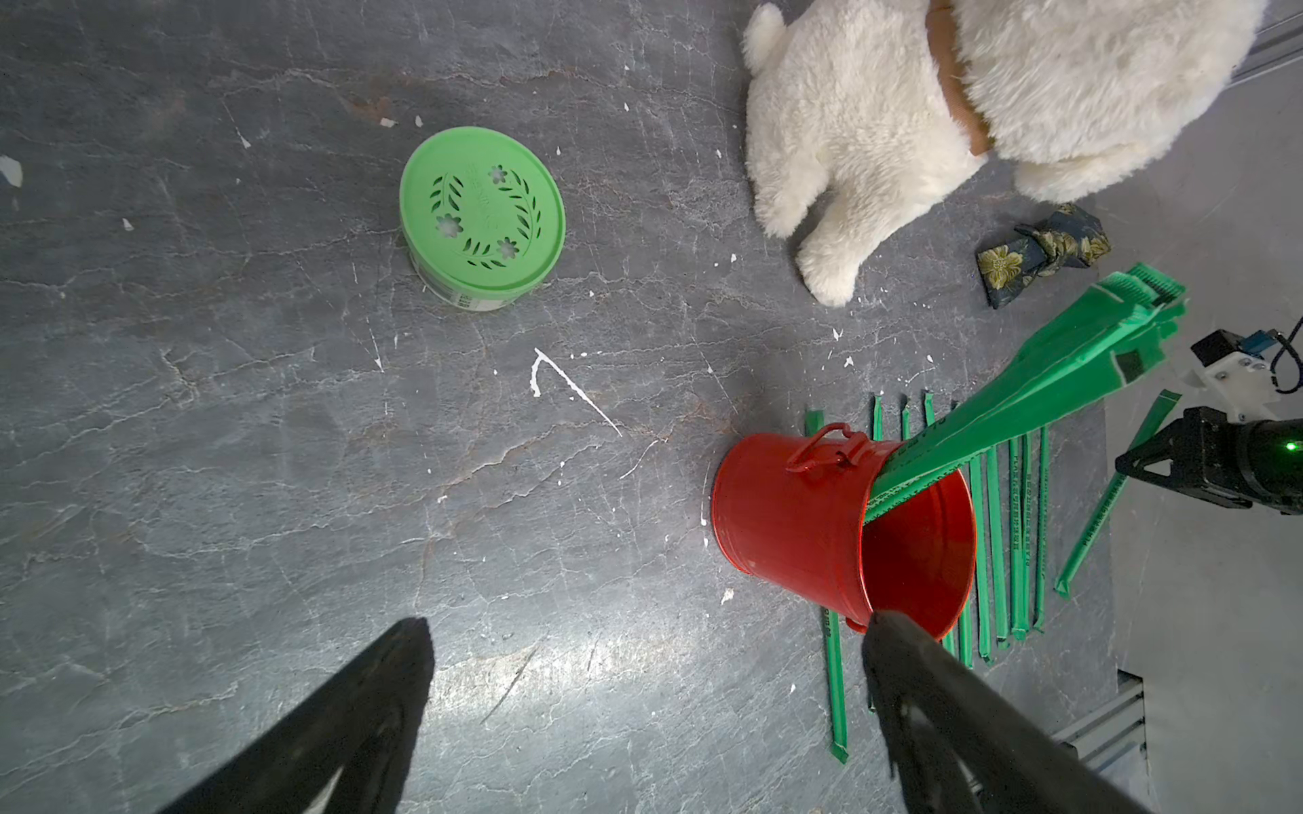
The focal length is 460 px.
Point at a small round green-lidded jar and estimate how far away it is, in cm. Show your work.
Position in the image: (482, 210)
Edges: (405, 235), (559, 197)
Size in the image = √((559 − 405)² + (235 − 197)²) = 159 px
Real size ≈ 6.7 cm
Depth = focal length × real size / size in the image = 460 × 6.7 / 159 = 19.4 cm
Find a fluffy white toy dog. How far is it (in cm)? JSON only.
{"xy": [1088, 77], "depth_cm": 20.6}
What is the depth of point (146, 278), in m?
0.18
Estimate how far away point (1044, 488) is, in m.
0.51
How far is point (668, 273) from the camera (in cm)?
29.3
